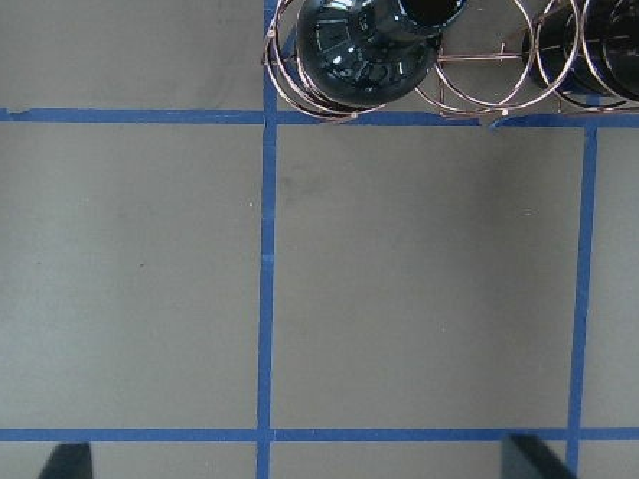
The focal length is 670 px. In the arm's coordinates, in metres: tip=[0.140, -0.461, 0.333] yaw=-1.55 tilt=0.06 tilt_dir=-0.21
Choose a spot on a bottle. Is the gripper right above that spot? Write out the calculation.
Bottle: at (388, 54)
Spot straight below the gripper: (254, 271)
Error right in the image ≈ 0.058 m
Error up in the image ≈ 0.123 m
Image right, in the arm's axes = (cos(yaw), sin(yaw)) = (cos(-1.55), sin(-1.55)) = (0.021, -1.000)
Image up, in the arm's axes = (-sin(yaw), cos(yaw)) = (1.000, 0.021)
Move = error right · image right + error up · image up = 0.058 · (0.021, -1.000) + 0.123 · (1.000, 0.021) = (0.124, -0.055) m
Goal = tip + move = (0.140, -0.461) + (0.124, -0.055) = (0.264, -0.516) m
Distance to move = √(0.124² + (-0.055)²) = 0.136 m
Lined up (within 0.02 m)? 0.136 ≥ 0.02, so no
